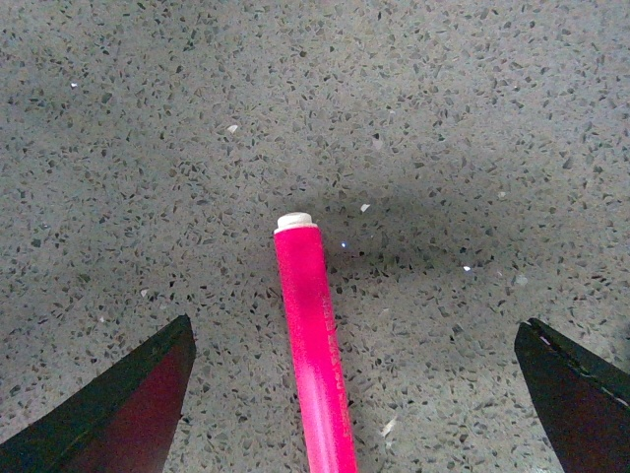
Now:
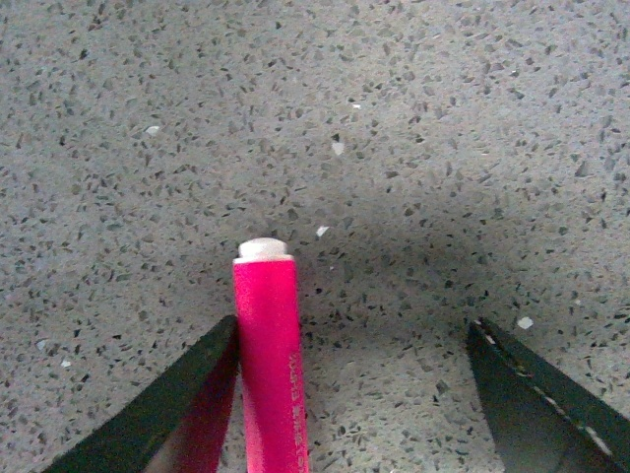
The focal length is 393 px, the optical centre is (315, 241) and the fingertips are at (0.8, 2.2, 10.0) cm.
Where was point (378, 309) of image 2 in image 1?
[408, 268]
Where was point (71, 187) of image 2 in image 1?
[168, 171]
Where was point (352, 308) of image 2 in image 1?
[388, 267]
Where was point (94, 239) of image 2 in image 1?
[186, 212]
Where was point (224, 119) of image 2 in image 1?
[289, 121]
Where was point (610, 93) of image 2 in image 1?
[591, 104]
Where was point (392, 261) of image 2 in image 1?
[419, 232]
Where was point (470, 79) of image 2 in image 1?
[481, 92]
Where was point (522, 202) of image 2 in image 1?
[521, 188]
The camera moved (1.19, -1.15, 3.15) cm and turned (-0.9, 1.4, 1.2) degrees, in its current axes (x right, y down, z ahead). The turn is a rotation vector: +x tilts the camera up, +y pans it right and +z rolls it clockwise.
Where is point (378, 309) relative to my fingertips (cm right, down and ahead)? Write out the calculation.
Same point in image 1: (408, 268)
Lens distortion: small
Without the rotation = (408, 268) rotated by (0.9, -1.4, -1.2) degrees = (398, 260)
Shift in y = 260 - 309 = -49 px
Pixels from centre = 260 - 241 = 19 px
Depth = (focal length * move down - pixels from centre * move ahead) / shift = (393 * (-1.15) - 19 * 3.15) / (-49) = (-451.95 - 59.85) / (-49) = -511.8 / (-49) = 10.4 cm
Right of the camera = (x - centre x) * depth / focal length = (378 - 315) * 10.4 / 393 = 1.7 cm
Down from the camera = (y - centre y) * depth / focal length = (309 - 241) * 10.4 / 393 = 1.8 cm
Offset = (right, down, depth) - fingertips = (1.7, 1.8, 10.4) - (0.8, 2.2, 10.0) = (0.9, -0.4, 0.4) cm
If I closed now, would that point be between the fingertips? maybe
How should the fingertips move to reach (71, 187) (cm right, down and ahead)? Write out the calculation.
Same point in image 1: (168, 171)
Lens distortion: small
Without the rotation = (168, 171) rotated by (0.9, -1.4, -1.2) degrees = (155, 167)
Shift in x = 155 - 71 = 84 px
Pixels from centre = 155 - 315 = -160 px
Depth = (focal length * move right - pixels from centre * move ahead) / shift = (393 * 1.19 - (-160) * 3.15) / 84 = (467.67 - (-504)) / 84 = 971.67 / 84 = 11.6 cm
Right of the camera = (x - centre x) * depth / focal length = (71 - 315) * 11.6 / 393 = -7.2 cm
Down from the camera = (y - centre y) * depth / focal length = (187 - 241) * 11.6 / 393 = -1.6 cm
Offset = (right, down, depth) - fingertips = (-7.2, -1.6, 11.6) - (0.8, 2.2, 10.0) = (-8.0, -3.8, 1.6) cm
If I closed now, would that point be between the fingertips? no
